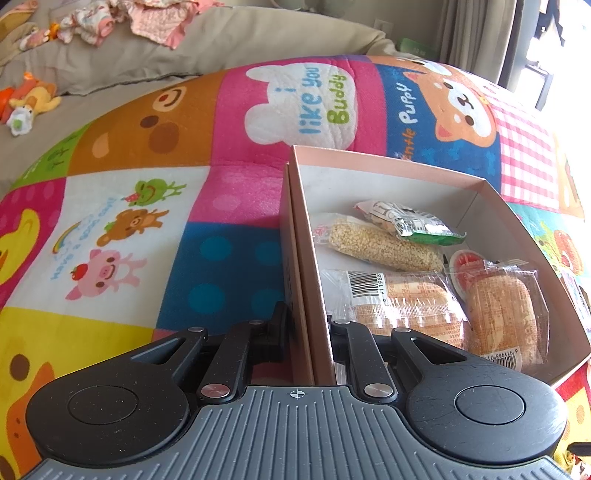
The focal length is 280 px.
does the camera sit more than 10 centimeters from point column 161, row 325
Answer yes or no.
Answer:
yes
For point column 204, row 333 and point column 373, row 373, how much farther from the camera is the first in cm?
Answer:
2.0
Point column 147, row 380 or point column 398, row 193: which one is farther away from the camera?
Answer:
point column 398, row 193
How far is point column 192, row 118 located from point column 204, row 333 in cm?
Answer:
26.6
